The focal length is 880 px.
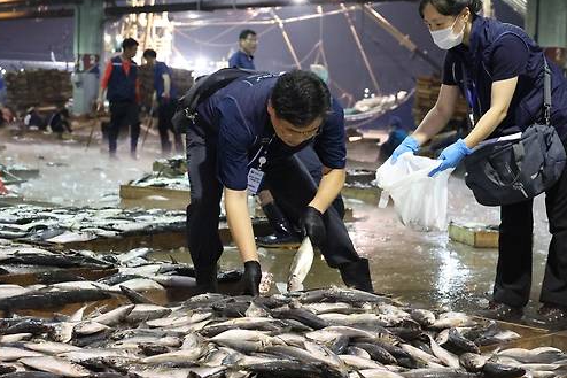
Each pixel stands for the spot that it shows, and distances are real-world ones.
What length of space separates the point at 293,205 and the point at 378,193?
689 cm

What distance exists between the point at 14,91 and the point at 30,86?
0.81m

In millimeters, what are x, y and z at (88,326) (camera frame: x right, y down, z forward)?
(-880, 624, 3999)

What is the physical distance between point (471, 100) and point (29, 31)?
60.2 m

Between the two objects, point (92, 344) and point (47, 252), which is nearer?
point (92, 344)

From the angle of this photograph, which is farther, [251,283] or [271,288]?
[271,288]

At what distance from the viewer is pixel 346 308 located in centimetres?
438

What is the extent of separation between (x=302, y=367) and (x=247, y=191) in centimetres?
168

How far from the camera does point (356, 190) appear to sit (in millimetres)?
12501

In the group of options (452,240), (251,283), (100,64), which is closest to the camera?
(251,283)

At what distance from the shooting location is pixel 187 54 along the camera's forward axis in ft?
186

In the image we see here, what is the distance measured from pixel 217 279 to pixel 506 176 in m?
1.88

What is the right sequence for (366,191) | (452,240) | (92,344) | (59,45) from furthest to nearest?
(59,45) > (366,191) > (452,240) > (92,344)

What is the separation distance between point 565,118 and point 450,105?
74cm

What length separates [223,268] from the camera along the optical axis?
6915 mm

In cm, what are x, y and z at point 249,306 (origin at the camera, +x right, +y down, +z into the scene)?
(-16, 56, 421)

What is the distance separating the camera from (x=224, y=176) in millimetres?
4617

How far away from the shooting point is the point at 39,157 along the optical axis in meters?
18.7

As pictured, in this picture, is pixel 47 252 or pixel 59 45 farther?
pixel 59 45

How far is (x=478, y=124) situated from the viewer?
4913 millimetres

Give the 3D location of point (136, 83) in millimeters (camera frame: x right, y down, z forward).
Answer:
(-2606, -1866, 15720)

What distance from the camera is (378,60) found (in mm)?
56440

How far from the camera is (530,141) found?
15.8 feet
